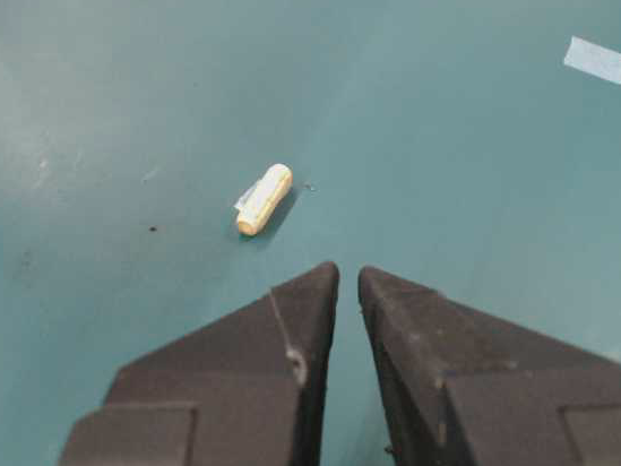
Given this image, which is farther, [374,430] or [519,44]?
[519,44]

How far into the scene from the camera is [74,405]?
17.6cm

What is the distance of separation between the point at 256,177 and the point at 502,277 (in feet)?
0.252

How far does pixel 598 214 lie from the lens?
21.6 centimetres

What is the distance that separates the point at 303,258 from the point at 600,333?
0.083 meters

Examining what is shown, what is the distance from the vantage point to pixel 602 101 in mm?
238

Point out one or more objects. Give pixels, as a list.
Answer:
- rod (264, 198)

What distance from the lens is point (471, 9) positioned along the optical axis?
0.252m

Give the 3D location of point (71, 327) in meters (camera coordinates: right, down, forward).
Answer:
(-0.060, 0.024, 0.186)

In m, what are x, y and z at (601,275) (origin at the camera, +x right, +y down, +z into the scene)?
(0.084, 0.012, 0.210)

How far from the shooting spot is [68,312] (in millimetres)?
188

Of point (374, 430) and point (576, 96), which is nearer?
point (374, 430)

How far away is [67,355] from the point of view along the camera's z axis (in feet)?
0.597

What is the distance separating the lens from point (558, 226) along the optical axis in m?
0.217

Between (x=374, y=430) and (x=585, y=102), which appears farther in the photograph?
(x=585, y=102)

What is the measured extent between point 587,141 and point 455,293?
0.243 feet

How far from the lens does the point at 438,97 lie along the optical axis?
233mm

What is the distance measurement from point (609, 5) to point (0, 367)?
0.227 m
